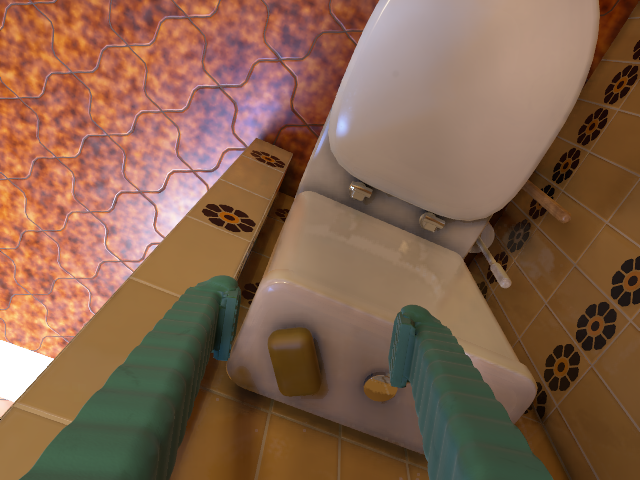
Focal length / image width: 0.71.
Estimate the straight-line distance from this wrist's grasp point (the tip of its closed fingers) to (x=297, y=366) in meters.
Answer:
0.251

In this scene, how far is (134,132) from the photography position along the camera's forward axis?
1.273 m

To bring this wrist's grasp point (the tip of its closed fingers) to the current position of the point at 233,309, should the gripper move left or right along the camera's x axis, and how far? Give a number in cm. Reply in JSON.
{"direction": "left", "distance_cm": 4.6}

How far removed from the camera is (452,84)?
0.742 metres

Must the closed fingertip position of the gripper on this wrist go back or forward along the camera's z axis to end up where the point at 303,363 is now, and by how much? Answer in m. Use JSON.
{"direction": "forward", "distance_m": 0.231}

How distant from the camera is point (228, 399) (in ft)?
1.937

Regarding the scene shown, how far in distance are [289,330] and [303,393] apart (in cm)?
8.1

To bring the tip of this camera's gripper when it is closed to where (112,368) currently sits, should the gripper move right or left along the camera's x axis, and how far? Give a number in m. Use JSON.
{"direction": "left", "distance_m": 0.182}

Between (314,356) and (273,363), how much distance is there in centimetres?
4.9

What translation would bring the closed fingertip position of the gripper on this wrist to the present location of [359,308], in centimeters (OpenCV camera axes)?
(5.0, 2.3, 24.3)

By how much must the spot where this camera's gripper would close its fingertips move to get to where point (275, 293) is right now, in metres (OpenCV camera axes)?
(-0.048, 0.005, 0.234)

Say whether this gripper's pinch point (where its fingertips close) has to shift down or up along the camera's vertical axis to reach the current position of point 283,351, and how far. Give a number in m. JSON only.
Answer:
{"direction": "down", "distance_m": 0.070}

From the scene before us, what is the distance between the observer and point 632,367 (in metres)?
0.704

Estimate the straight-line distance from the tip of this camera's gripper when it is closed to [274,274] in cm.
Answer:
24.8

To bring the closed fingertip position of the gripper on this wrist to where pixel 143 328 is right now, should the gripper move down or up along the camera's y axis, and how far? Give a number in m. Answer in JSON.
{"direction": "down", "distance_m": 0.033}

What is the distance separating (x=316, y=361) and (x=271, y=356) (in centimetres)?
5.4

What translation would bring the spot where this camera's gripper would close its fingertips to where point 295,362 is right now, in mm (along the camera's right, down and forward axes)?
(-25, 84, 231)

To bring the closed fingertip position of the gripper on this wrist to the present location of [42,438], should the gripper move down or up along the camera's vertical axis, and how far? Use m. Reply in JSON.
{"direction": "down", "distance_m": 0.087}

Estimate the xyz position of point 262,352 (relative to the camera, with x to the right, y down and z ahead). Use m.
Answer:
(-0.071, 0.139, 0.566)

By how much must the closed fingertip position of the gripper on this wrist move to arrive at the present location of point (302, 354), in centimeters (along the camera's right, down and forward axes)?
(-1.7, 7.4, 22.7)
